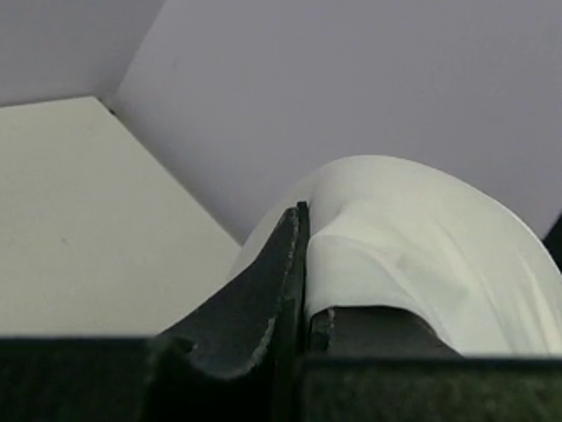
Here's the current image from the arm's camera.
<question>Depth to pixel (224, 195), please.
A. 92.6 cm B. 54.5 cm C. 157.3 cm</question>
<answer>A</answer>
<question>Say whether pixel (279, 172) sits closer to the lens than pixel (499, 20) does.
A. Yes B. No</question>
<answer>B</answer>
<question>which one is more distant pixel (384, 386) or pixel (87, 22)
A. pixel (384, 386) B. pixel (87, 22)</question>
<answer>B</answer>
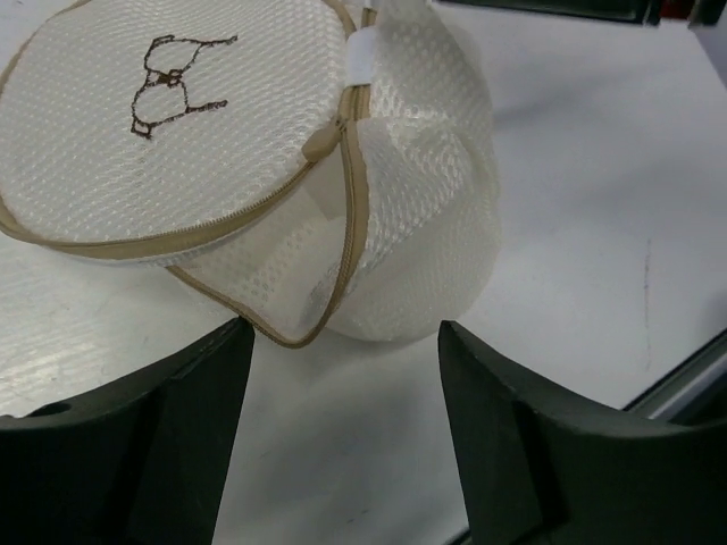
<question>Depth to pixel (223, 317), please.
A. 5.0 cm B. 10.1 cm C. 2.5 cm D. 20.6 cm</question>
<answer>D</answer>
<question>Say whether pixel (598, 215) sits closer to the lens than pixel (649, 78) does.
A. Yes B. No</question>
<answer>A</answer>
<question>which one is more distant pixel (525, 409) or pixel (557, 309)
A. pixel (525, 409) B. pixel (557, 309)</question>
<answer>B</answer>
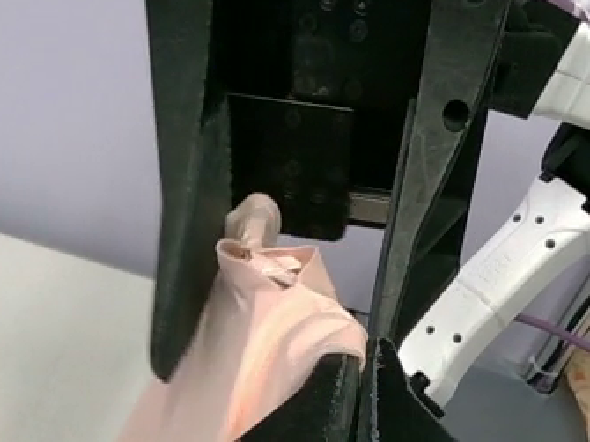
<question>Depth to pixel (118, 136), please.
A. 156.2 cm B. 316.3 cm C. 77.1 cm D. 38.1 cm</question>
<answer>C</answer>
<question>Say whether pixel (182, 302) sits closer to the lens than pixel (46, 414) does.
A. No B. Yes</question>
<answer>B</answer>
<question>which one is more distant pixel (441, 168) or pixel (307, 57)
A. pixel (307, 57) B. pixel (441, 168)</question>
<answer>A</answer>
